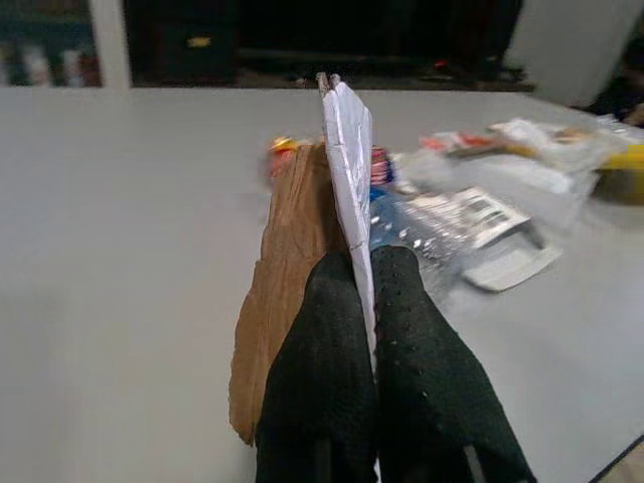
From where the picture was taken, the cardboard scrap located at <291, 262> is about 11.2 centimeters away.
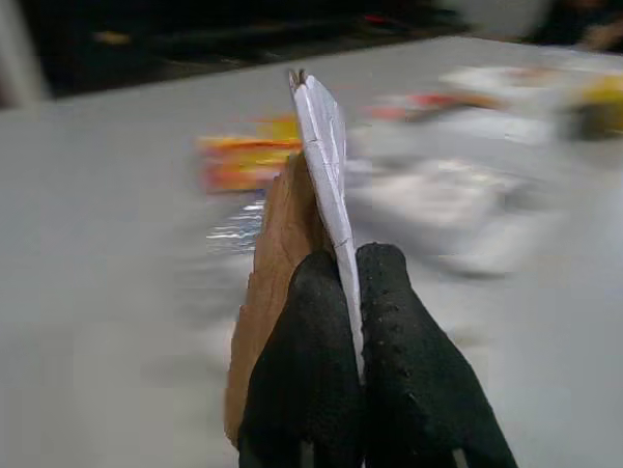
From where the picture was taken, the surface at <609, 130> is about 47.0 centimeters away.
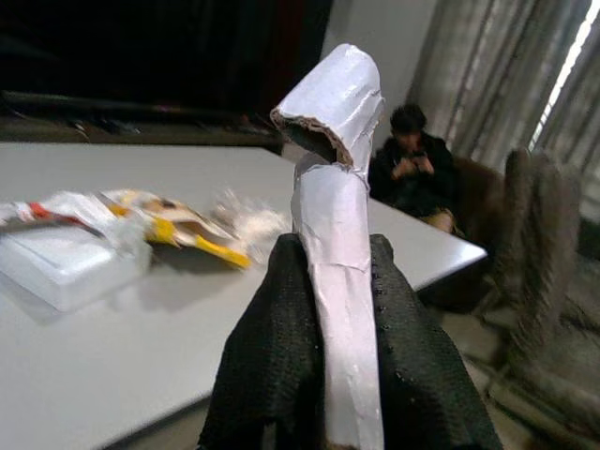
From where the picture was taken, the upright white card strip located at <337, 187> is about 7.9 centimeters away.
